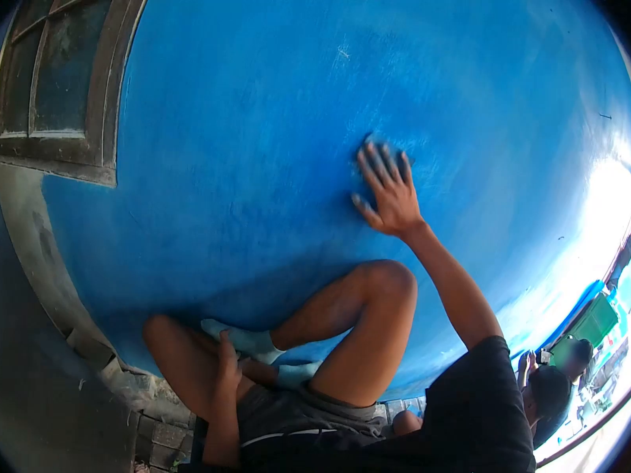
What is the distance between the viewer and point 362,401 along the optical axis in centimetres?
42.4

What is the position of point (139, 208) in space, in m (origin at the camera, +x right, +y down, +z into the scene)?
(-0.357, -0.058, 0.396)

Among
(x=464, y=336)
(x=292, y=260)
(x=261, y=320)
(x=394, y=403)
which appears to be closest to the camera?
(x=464, y=336)

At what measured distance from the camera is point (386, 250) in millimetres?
492

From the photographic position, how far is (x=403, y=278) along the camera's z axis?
42.7 centimetres

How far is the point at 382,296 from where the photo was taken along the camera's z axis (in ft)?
1.410

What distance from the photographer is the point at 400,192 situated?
0.394 m

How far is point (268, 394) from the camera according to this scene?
45.6 centimetres

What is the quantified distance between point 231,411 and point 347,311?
1.044 ft

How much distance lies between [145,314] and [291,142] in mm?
599

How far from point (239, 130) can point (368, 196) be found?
0.797ft

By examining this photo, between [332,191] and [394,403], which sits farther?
[394,403]

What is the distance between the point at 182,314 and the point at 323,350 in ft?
1.349

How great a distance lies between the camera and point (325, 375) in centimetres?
46.3

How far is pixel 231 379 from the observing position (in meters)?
0.411

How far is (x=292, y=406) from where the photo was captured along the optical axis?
16.47 inches

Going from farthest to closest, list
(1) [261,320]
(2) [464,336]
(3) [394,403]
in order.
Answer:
(3) [394,403] → (1) [261,320] → (2) [464,336]

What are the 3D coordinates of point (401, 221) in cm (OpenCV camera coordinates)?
(15.0, -2.6, 40.5)

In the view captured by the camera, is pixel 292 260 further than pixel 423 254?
Yes

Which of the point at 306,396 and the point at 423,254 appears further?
the point at 306,396

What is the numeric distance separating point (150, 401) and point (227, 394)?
0.739 m

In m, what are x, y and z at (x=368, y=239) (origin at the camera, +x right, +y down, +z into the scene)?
(0.106, 0.005, 0.476)

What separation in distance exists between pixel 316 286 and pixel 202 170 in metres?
0.342
